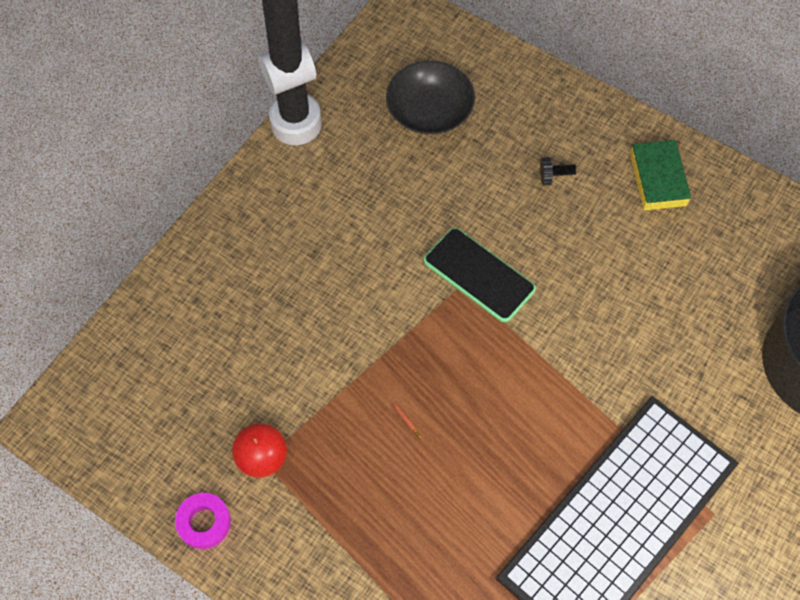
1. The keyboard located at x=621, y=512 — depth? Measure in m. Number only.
1.27
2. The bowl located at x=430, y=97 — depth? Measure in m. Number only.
1.54
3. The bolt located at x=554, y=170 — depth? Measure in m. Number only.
1.47
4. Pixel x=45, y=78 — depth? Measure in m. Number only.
2.33
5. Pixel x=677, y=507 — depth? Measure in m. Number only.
1.27
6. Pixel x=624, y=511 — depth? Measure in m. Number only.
1.27
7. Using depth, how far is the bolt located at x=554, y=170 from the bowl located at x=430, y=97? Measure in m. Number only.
0.22
